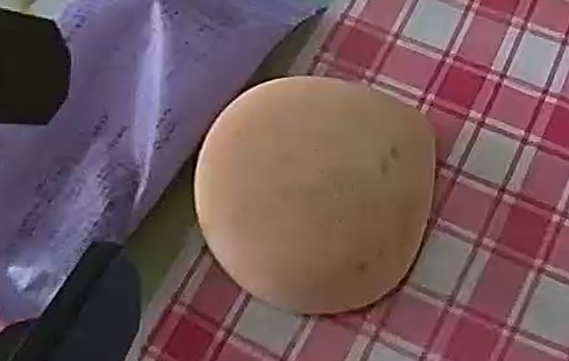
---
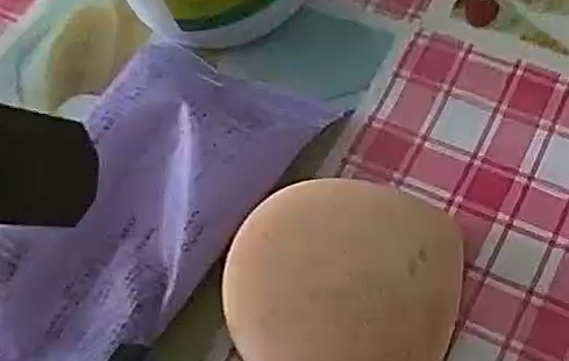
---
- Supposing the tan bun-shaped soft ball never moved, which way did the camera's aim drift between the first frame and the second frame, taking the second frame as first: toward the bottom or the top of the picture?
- the bottom
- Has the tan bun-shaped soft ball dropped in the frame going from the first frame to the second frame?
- yes
